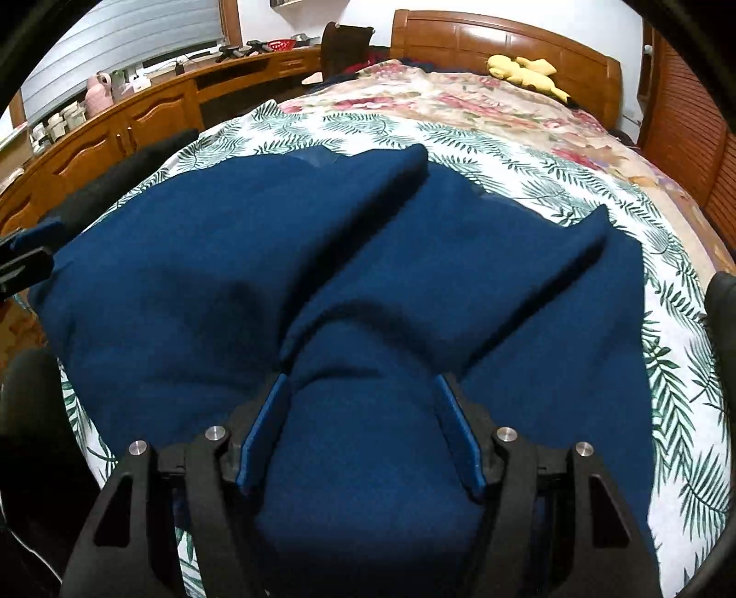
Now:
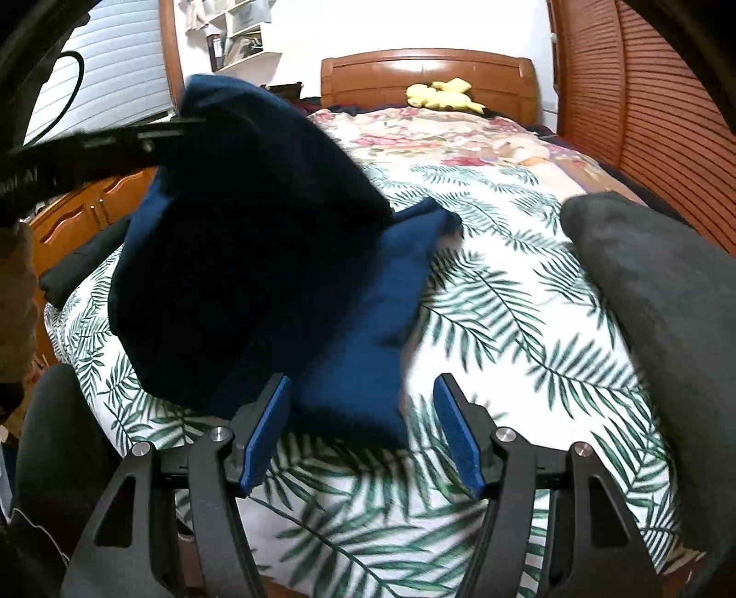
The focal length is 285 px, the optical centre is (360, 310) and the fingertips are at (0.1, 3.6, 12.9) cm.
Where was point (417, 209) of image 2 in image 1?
[599, 231]
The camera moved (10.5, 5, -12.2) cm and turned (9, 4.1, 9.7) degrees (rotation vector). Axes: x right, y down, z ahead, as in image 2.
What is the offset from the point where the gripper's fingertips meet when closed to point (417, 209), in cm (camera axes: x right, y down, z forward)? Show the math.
Match in image 1: (599, 231)
Lens distortion: too large to triangulate
Estimated depth ≈ 30.6 cm
Right of the camera ≈ 6.6 cm
Down from the camera ≈ -11.5 cm
From the fingertips = (right, down, depth) - fingertips = (6.6, -11.5, 30.6) - (0.1, 3.6, 12.9) = (6.5, -15.1, 17.7) cm
If I closed now, would that point be between the fingertips? no
